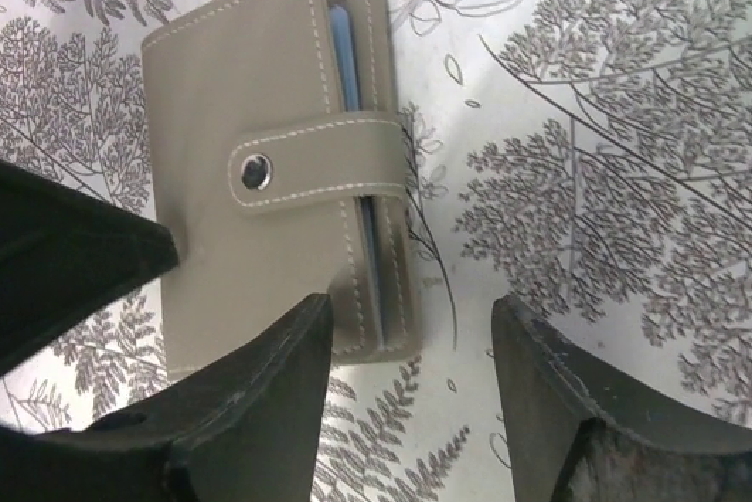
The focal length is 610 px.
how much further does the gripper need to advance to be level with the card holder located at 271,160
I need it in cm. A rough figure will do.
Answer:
Something like 3 cm.
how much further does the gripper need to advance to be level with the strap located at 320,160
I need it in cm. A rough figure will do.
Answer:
Something like 3 cm.
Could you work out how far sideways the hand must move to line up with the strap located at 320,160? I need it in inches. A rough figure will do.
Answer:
1 in to the left.
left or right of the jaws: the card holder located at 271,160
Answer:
That's left.
